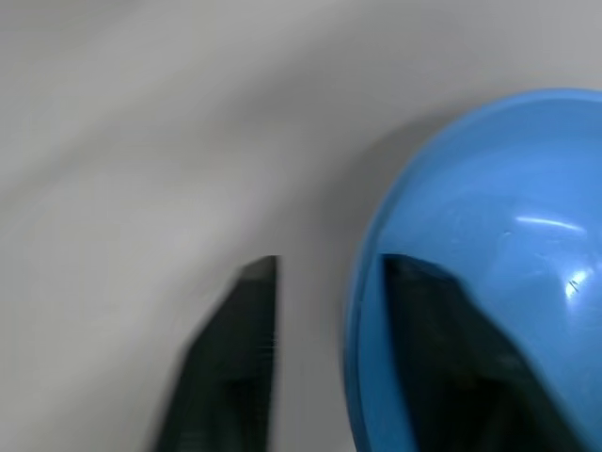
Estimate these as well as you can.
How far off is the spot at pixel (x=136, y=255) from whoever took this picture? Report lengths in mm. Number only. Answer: 134
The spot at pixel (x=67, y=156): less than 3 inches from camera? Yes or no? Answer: No.
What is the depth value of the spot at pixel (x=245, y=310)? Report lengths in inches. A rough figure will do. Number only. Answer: 3
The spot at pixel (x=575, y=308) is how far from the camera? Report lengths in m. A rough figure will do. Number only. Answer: 0.13
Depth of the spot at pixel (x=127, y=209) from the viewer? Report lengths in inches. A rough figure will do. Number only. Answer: 5
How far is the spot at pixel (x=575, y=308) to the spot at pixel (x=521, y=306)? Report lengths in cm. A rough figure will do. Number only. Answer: 2
